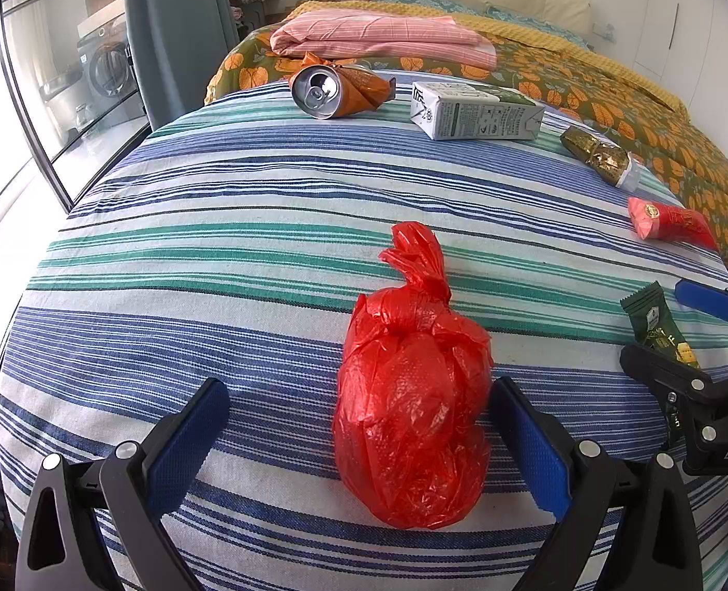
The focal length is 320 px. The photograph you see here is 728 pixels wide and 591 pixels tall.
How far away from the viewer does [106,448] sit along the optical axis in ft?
0.293

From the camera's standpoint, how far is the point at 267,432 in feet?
0.336

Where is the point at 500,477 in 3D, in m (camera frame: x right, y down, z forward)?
(0.049, 0.065, 0.093)

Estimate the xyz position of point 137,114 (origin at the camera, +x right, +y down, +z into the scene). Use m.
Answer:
(-1.343, -1.086, 1.296)

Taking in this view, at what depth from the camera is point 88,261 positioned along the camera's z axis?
0.493 ft

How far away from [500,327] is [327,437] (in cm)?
8.5

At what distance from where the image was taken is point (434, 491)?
7.2cm

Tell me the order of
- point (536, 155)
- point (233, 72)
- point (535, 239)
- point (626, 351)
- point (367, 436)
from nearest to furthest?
point (367, 436) → point (626, 351) → point (535, 239) → point (536, 155) → point (233, 72)

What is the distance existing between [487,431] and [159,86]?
1745 mm

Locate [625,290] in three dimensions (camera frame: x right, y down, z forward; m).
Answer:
(0.159, -0.003, 0.144)

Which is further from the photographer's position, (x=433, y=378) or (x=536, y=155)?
(x=536, y=155)

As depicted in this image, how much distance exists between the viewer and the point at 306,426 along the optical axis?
4.12 inches

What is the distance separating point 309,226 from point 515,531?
16.8 cm

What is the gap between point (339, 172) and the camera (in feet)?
0.639

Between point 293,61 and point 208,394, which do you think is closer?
point 208,394

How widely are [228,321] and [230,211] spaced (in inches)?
3.05

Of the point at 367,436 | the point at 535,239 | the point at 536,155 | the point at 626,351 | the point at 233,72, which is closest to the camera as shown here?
the point at 367,436

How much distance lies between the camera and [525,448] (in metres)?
0.079

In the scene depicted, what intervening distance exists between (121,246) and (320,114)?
0.639ft

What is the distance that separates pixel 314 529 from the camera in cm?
8.3

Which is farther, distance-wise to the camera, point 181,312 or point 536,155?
point 536,155

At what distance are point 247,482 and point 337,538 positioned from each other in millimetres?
36

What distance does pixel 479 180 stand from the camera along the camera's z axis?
196 millimetres
